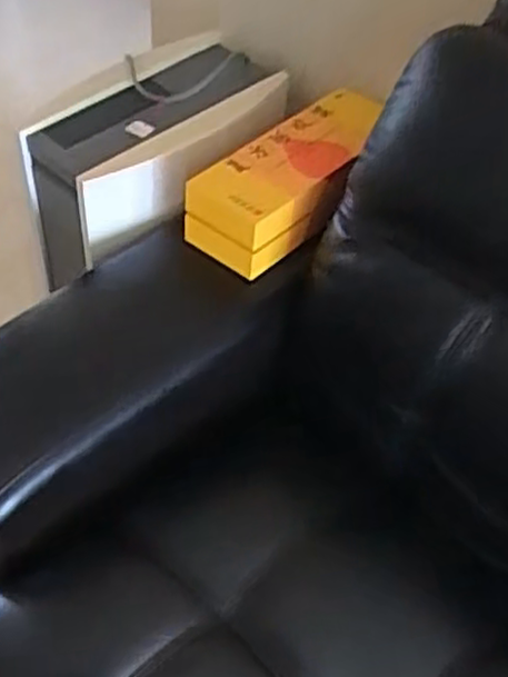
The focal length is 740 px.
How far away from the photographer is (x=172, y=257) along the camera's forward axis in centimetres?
116.4

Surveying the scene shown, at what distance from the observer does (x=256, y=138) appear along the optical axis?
116.6 centimetres

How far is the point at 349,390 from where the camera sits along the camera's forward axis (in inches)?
40.42

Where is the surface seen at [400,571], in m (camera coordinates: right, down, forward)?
(0.179, 0.286, 0.885)

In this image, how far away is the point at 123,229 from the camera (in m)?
1.18

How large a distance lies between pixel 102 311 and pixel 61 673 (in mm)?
528

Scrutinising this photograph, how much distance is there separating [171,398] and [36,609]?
351 millimetres

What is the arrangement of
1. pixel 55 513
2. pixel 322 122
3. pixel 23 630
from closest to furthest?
pixel 23 630, pixel 55 513, pixel 322 122

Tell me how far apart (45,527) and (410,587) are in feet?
1.64

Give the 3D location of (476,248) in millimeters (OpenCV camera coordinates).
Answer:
(263, -98, 969)

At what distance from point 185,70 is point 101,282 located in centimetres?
40.0

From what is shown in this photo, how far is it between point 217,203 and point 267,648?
0.63 meters

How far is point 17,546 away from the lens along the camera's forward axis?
0.96 m

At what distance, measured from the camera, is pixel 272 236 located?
1.10m

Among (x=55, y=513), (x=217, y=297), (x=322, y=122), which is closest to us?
(x=55, y=513)

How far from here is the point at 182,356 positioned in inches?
42.28

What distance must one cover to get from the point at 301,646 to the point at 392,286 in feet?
1.56

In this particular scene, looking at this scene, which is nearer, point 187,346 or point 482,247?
point 482,247

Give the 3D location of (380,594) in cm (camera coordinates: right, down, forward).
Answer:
(15.5, 31.2, 87.7)

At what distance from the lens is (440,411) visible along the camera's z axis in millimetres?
972

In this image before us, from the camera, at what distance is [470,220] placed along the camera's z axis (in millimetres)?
971

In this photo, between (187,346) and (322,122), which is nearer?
(187,346)

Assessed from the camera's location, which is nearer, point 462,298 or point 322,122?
point 462,298
